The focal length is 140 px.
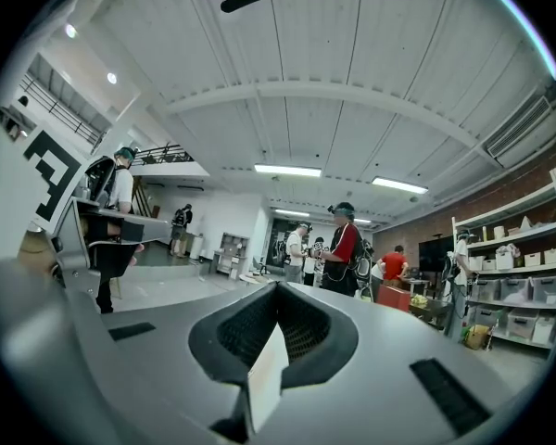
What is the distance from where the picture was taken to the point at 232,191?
4.917 metres

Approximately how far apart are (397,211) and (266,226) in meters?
4.903

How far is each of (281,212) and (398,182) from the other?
14.643ft

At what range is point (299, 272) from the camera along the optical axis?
2.447 meters

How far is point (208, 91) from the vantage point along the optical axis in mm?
1441

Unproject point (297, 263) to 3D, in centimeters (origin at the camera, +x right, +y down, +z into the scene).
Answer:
(34.9, 72.7, 241.3)

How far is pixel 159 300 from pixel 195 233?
3.529m

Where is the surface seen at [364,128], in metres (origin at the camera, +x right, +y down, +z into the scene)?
(1.289, -1.380, 1.628)

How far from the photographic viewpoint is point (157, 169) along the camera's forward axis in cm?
445.2

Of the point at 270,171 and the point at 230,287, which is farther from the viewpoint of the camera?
the point at 230,287

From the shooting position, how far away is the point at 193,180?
16.319 ft

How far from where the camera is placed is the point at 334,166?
2.687 meters

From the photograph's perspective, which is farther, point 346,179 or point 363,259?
point 346,179

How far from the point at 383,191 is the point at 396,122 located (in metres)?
2.156

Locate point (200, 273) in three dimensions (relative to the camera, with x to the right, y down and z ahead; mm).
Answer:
(-2127, 1438, 3498)

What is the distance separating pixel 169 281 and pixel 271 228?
4.403 meters

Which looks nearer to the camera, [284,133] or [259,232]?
[284,133]

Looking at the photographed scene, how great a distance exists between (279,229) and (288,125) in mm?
4659

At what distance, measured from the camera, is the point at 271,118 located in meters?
1.847

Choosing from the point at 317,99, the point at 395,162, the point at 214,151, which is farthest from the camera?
the point at 214,151

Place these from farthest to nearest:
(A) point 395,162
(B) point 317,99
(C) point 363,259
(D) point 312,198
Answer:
(D) point 312,198 → (A) point 395,162 → (B) point 317,99 → (C) point 363,259

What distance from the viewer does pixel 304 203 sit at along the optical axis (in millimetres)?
5187

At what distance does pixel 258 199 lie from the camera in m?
4.890
